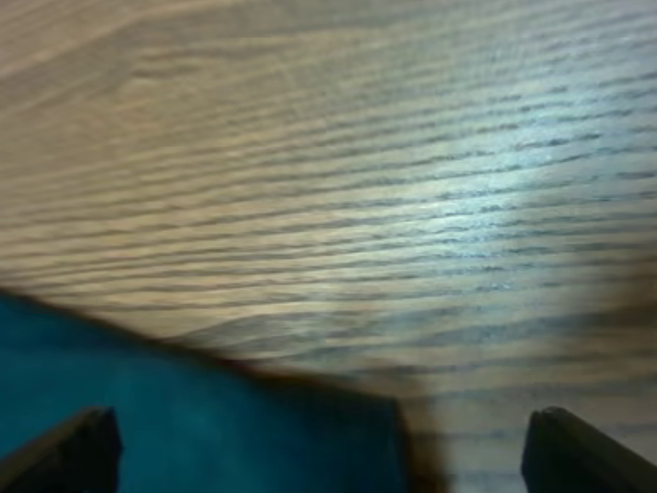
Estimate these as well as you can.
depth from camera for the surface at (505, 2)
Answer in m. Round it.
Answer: That's 0.14 meters.
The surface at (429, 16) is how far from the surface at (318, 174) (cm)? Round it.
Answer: The distance is about 5 centimeters.
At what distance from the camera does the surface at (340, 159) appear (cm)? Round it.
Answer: Its depth is about 16 centimeters.
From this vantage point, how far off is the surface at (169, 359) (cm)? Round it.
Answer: Somewhere near 18 centimeters.
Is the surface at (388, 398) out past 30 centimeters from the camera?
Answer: no
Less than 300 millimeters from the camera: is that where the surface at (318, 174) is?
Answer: yes
